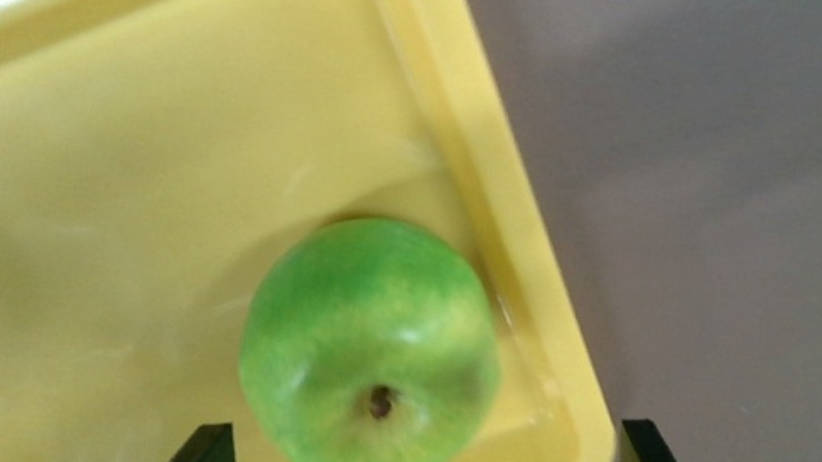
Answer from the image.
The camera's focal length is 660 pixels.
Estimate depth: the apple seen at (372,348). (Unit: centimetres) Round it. 18 cm
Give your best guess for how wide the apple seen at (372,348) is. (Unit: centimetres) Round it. 8 cm
